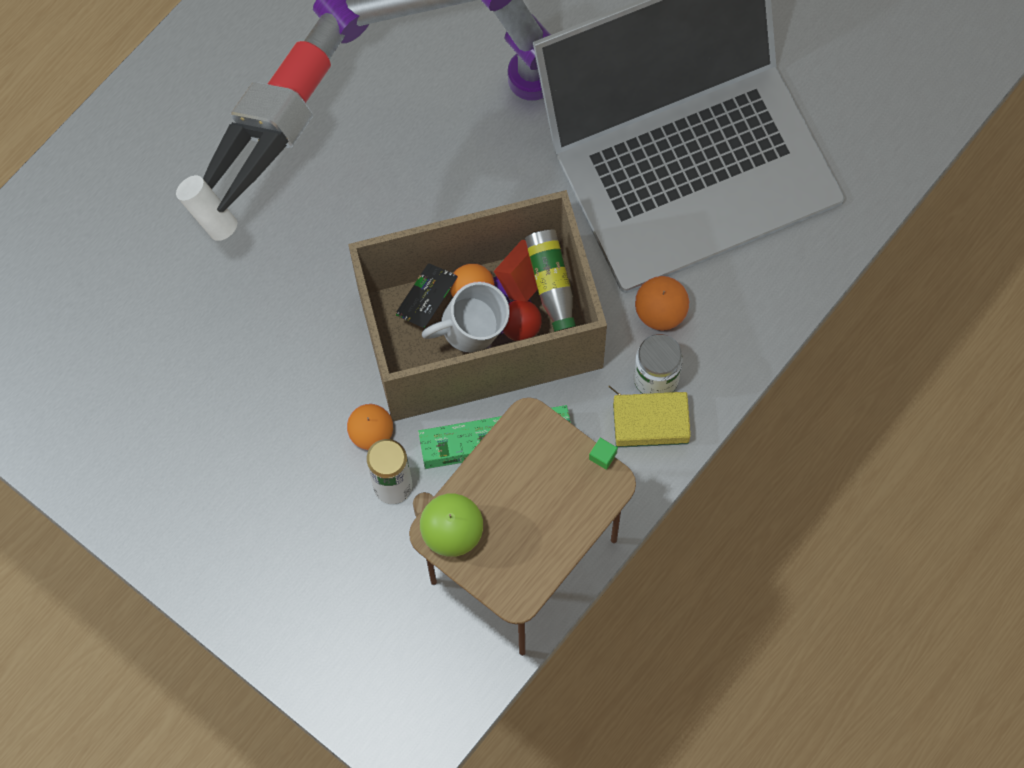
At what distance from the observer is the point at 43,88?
397.5cm

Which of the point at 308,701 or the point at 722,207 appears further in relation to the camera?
the point at 722,207

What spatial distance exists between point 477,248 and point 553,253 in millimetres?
142

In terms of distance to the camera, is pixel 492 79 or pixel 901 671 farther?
pixel 901 671

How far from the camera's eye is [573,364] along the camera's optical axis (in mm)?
2965

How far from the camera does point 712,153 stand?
310.2 cm

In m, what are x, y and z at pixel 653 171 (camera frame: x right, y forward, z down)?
(0.200, 3.095, -0.301)

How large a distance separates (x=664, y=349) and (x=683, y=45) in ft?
1.468

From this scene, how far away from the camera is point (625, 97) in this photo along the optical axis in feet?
10.091

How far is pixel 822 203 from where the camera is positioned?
3.077 m

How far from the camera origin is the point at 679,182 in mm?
3088

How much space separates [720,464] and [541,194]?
0.814m

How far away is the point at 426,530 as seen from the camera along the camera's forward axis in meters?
2.611

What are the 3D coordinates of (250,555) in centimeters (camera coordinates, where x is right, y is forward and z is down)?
(-35.1, 293.4, 23.0)

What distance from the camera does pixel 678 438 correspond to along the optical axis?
9.674 ft

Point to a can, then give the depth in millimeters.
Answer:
[389, 471], 2830 millimeters

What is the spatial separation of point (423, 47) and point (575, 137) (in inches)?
10.70

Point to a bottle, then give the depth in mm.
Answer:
[551, 278], 2899 mm

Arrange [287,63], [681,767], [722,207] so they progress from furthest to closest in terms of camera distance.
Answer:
1. [681,767]
2. [722,207]
3. [287,63]
